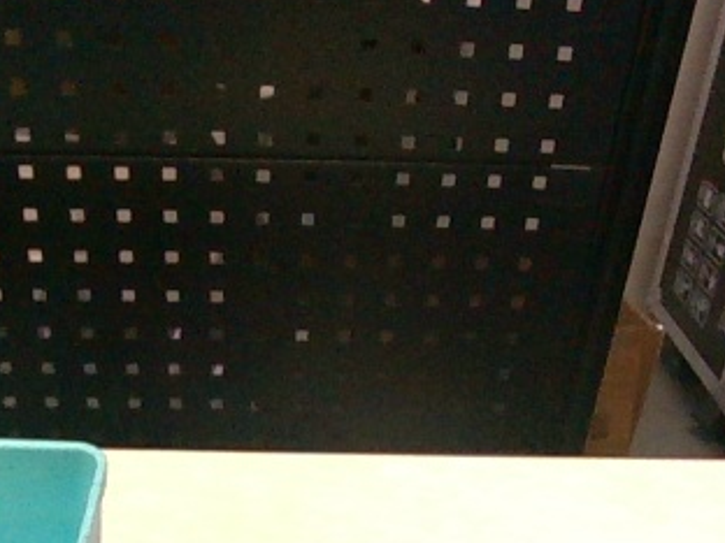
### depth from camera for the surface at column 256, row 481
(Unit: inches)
20.6

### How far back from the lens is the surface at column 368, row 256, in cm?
80.0

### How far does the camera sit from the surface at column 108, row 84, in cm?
71.1

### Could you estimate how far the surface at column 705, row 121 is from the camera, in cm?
179.3

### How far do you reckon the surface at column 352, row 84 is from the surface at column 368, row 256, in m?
0.146

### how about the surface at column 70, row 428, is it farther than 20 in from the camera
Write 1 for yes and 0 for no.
1

